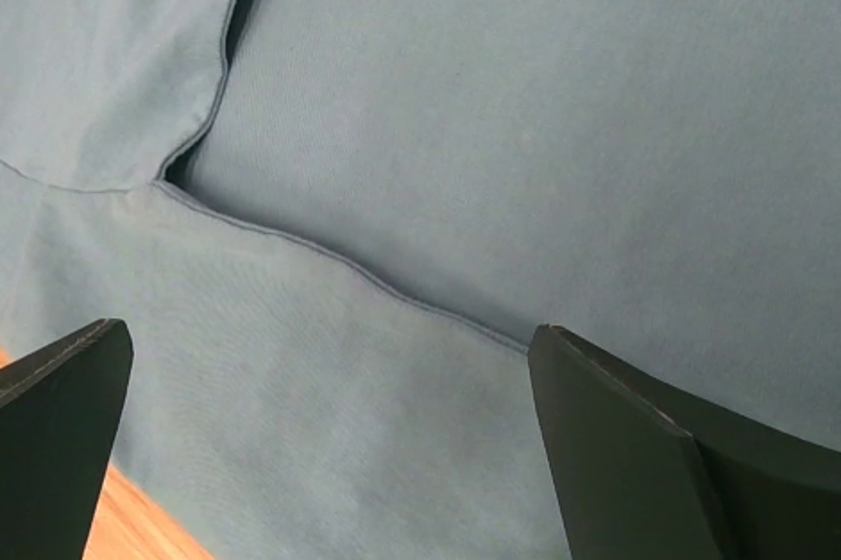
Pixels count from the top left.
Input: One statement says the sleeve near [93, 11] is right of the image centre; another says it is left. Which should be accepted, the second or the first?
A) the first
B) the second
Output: B
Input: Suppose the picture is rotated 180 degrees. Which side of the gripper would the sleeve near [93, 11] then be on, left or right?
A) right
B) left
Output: A
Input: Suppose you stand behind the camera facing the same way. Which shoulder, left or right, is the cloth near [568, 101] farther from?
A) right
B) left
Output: B
